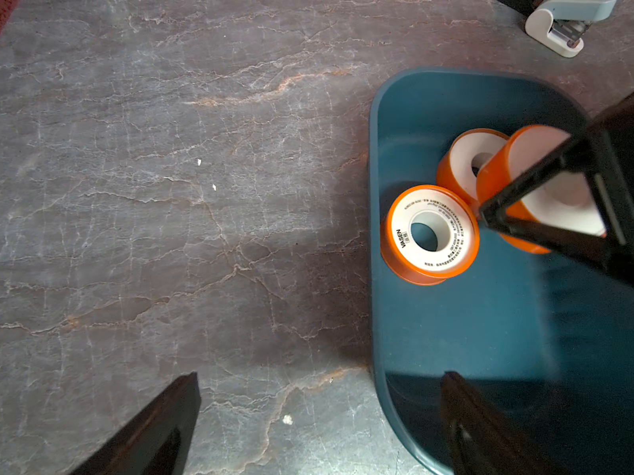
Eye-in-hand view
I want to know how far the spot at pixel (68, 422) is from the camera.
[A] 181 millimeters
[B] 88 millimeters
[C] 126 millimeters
A
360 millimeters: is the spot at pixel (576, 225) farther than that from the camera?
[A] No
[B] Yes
A
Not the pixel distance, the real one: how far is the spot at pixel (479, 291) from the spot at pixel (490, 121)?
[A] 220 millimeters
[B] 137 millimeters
B
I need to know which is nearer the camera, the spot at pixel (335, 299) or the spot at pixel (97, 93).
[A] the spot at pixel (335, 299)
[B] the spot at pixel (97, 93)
A
